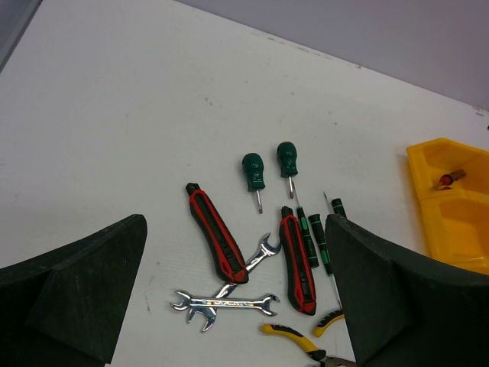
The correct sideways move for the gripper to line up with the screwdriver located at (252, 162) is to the right.
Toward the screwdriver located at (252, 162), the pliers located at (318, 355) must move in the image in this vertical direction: up.
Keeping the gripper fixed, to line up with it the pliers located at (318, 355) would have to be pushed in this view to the left.
